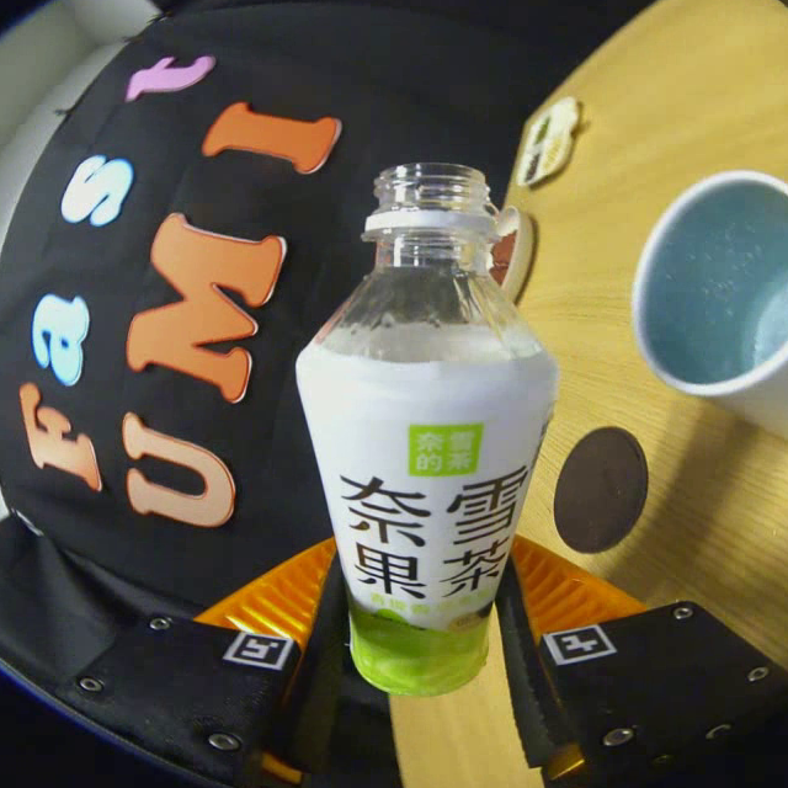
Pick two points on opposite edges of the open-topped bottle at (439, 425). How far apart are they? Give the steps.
Real size ≈ 5.4 cm
Opposite edges: (315, 451), (554, 403)
Size in the image = √((554 - 315)² + (451 - 403)²) = 244 px
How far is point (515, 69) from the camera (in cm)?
72.0
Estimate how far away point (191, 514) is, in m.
0.756
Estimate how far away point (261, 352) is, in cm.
72.6
